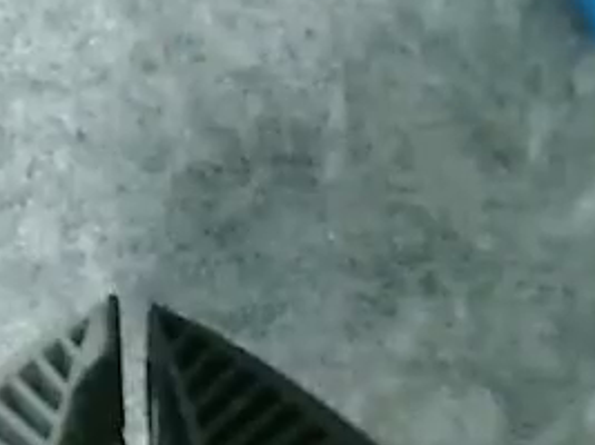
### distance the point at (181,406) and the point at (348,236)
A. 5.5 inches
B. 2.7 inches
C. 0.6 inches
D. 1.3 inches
D

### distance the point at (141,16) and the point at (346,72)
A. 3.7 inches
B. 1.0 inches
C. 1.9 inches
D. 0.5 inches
B

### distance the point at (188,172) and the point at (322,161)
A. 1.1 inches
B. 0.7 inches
B

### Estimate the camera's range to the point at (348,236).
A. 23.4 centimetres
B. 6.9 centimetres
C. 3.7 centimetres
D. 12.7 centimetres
D

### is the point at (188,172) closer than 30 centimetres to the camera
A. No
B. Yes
B

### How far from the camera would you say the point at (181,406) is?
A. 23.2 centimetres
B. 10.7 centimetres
B

